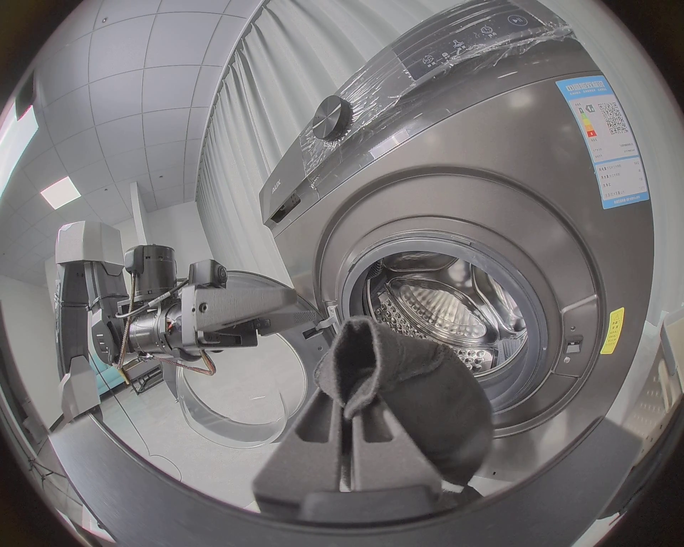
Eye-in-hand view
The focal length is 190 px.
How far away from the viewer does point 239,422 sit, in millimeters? 353mm.
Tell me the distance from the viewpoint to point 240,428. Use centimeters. 33.5cm.
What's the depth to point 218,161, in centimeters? 184.5cm.
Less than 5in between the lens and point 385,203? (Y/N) N.
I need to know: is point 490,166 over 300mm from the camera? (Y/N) N.
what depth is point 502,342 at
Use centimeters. 39.9cm.
